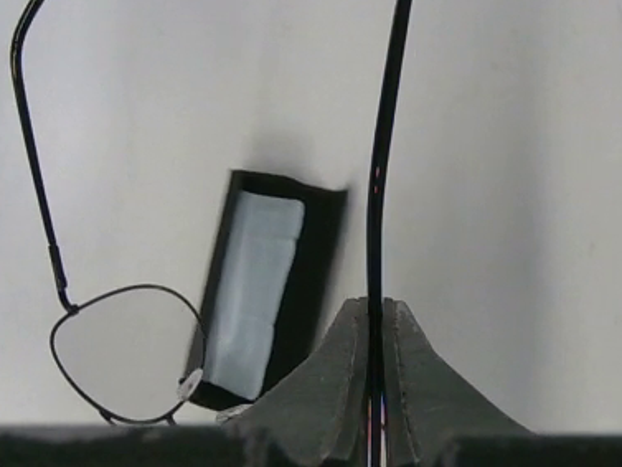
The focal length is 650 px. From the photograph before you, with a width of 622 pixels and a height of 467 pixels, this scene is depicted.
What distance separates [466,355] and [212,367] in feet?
0.605

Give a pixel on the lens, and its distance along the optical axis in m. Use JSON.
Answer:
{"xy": [127, 352], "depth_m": 0.510}

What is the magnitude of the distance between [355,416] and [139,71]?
525mm

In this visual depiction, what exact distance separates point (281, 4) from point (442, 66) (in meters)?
0.148

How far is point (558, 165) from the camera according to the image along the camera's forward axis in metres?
0.377

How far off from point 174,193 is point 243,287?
0.107 meters

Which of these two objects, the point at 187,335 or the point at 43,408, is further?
the point at 43,408

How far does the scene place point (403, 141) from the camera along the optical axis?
0.430 metres

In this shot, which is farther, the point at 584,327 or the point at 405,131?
the point at 405,131

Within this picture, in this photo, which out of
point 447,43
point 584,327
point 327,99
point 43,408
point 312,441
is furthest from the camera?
point 43,408

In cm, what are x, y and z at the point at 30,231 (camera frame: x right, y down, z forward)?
(-24.2, -0.1, 58.8)

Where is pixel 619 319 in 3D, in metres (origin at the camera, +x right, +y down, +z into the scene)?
(0.174, 0.048, 0.346)

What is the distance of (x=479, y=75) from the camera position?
0.412 m

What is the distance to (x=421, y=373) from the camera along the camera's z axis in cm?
9.5

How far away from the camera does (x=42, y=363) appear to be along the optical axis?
553 millimetres

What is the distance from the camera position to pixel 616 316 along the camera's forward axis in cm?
34.8

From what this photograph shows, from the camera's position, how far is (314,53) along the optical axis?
0.477 metres

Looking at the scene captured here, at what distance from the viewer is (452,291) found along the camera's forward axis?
39.6 cm
